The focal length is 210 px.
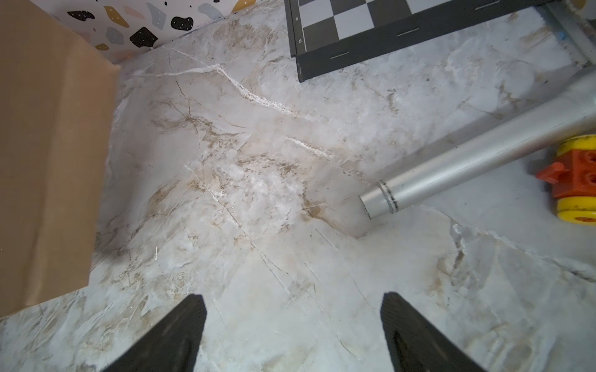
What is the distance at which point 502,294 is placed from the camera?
16.6cm

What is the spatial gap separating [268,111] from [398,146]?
0.567 feet

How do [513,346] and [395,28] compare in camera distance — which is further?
[395,28]

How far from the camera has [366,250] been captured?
20.4cm

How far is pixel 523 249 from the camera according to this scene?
170 millimetres

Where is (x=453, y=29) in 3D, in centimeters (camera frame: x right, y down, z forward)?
(18.8, -17.1, 24.5)

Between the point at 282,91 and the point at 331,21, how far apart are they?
0.324 ft

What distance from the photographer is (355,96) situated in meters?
0.261

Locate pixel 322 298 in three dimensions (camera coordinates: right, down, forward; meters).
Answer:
(0.028, 0.103, 0.202)

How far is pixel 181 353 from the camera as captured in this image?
8.0cm

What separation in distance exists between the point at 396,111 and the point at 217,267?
10.47 inches

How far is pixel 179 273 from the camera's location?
254mm

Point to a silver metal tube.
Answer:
[467,161]

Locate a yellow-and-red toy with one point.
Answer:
(577, 179)

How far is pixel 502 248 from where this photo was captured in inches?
6.87

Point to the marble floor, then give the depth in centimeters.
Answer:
(257, 193), 25.8 centimeters

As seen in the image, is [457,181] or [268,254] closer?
[457,181]

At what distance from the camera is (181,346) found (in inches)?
3.10

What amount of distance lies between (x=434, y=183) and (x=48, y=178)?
0.355 meters

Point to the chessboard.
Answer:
[355, 28]
